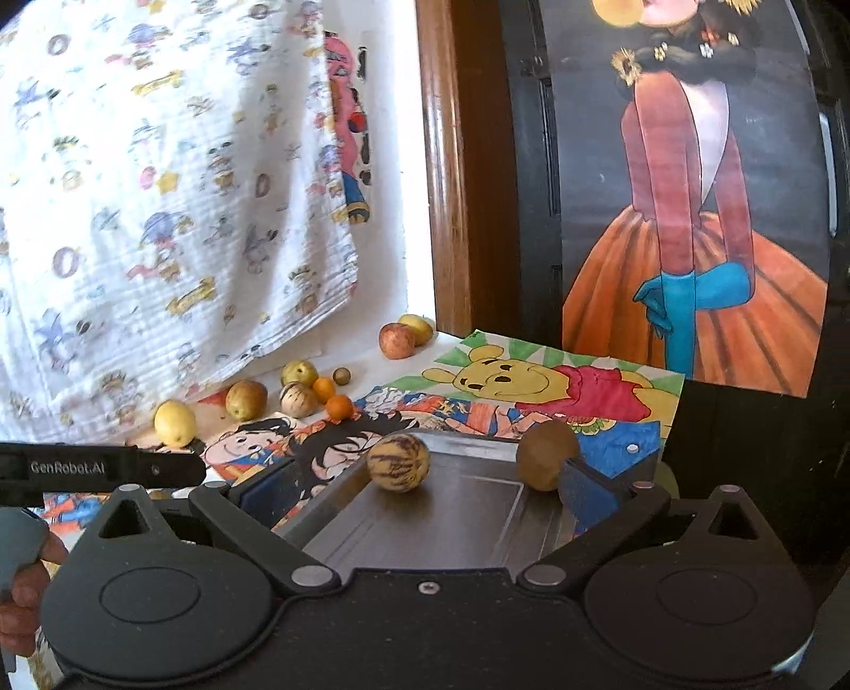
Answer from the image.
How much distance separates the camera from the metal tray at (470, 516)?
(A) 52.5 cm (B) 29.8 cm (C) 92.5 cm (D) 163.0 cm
B
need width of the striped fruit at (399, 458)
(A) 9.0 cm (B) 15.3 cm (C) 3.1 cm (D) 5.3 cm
D
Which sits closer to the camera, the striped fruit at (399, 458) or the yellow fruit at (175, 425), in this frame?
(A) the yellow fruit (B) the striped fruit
B
